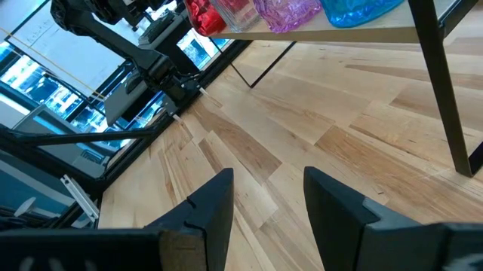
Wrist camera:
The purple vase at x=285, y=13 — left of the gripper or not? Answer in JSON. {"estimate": false}
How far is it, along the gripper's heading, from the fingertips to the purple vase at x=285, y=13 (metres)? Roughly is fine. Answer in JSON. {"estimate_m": 0.15}
